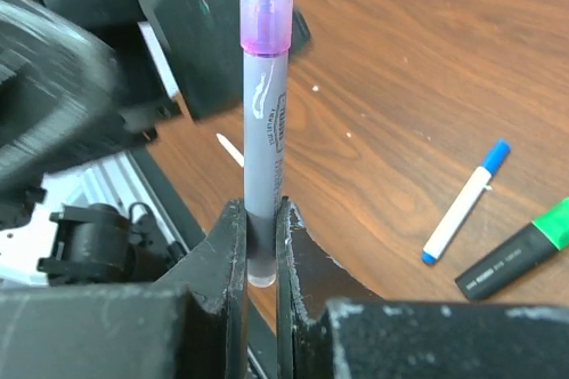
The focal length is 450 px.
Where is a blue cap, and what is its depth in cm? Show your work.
Location: (492, 163)
Endpoints: (486, 170), (506, 142)
Apparent span = √((506 - 486)² + (170 - 142)²) = 34 px
Physical span ≈ 3.0 cm
Depth = focal length × physical span / apparent span = 450 × 3.0 / 34 = 39.7 cm
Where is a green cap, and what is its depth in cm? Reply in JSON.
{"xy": [566, 223], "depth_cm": 32.1}
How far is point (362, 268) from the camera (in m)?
0.407
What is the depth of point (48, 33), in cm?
9.4
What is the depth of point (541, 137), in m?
0.374
